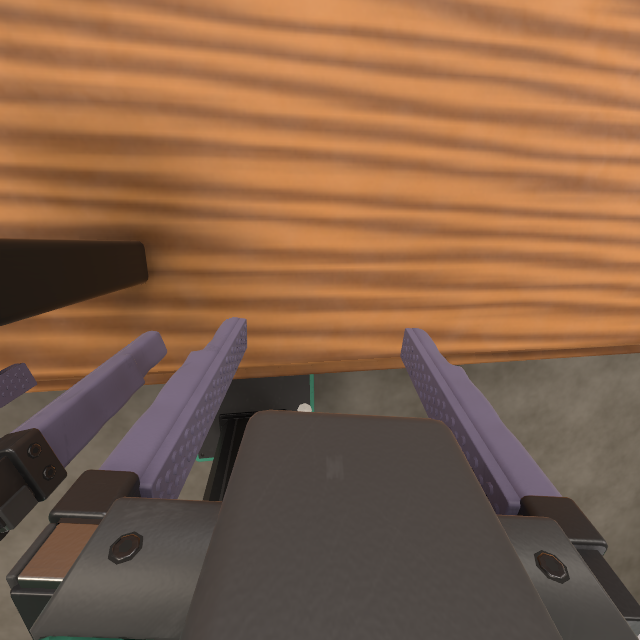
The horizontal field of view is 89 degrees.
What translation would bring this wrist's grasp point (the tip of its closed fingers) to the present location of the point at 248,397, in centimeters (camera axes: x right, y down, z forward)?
(-22.9, 23.6, 84.8)

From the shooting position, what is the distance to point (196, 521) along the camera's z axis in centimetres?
5.4

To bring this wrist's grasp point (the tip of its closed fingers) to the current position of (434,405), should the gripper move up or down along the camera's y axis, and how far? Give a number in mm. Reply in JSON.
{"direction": "down", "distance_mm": 23}

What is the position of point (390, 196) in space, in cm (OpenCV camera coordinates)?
(9.0, -15.8, 41.1)

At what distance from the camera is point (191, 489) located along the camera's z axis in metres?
1.338

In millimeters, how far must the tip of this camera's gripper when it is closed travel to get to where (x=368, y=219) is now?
288

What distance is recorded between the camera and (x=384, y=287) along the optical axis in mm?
438

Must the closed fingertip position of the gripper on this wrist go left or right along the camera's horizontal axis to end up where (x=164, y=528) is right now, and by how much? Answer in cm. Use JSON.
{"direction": "left", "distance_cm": 2.8}

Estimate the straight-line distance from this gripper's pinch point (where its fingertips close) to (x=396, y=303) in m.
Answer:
0.297

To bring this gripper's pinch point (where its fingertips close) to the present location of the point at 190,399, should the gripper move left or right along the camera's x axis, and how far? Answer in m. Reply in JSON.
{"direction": "left", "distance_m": 0.043}

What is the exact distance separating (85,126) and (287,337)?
32.7 cm

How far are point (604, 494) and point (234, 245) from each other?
2.260 meters

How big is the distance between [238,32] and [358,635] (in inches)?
18.74

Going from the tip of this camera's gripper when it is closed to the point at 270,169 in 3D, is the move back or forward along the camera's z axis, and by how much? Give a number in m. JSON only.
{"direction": "forward", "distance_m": 0.216}

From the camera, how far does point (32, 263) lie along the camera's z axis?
0.203m

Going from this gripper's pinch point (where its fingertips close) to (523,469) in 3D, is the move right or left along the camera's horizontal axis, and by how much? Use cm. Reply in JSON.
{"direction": "right", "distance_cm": 4.9}

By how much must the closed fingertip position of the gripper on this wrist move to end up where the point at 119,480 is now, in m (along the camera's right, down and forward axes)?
(-0.046, 0.025, -0.099)

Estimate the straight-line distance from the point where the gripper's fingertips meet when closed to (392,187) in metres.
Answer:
0.312

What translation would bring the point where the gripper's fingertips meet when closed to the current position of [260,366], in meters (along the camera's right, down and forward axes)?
(-0.085, 0.055, 0.276)

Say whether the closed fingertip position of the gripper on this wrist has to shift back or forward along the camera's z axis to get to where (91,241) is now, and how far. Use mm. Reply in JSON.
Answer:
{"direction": "forward", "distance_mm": 107}
